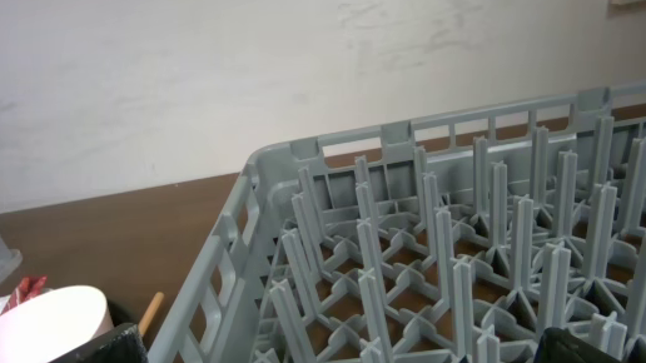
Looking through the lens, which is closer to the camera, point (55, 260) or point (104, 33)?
point (55, 260)

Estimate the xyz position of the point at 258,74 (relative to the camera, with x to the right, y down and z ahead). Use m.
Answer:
(-0.092, -0.153, 0.591)

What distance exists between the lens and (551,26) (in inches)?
21.24

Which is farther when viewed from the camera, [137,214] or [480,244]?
[137,214]

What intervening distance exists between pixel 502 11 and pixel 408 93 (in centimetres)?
15.8

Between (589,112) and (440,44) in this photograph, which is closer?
(589,112)

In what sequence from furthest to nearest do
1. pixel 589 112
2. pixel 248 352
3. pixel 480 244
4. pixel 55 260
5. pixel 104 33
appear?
pixel 104 33 > pixel 55 260 > pixel 589 112 > pixel 480 244 > pixel 248 352

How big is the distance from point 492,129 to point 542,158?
0.196 feet

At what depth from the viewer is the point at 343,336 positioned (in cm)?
29.1

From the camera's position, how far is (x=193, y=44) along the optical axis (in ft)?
1.90

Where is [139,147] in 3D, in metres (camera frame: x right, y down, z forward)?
(-0.290, -0.054, 0.653)

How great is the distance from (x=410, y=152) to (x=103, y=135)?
491 mm

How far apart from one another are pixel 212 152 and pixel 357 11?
0.30 m

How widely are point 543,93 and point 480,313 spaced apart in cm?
42.1

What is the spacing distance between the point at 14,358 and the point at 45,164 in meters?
0.42

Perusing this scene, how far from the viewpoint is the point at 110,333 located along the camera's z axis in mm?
84

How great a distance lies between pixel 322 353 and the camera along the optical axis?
28.2cm

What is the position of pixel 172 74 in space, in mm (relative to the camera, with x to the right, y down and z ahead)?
(-217, -154, 598)

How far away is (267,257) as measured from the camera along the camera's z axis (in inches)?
15.06

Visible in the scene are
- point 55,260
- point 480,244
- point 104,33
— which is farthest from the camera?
point 104,33

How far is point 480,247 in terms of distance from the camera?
0.35 m

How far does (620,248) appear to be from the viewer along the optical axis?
309 millimetres

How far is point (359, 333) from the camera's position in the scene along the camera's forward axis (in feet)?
0.97
